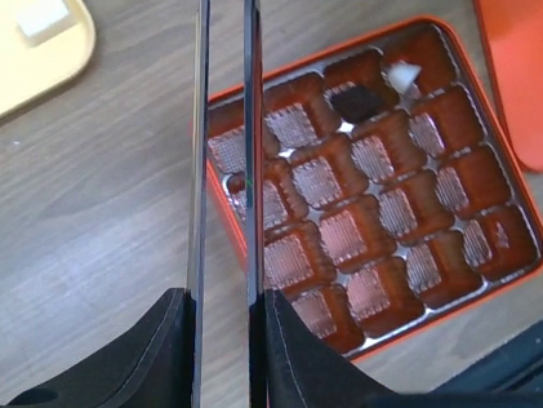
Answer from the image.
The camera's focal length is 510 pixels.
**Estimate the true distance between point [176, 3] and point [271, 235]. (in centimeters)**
18.4 cm

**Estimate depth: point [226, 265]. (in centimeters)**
35.3 cm

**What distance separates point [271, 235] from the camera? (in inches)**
13.8 in

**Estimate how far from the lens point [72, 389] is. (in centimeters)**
7.3 cm

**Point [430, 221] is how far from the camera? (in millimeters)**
357 mm

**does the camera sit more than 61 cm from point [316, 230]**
No

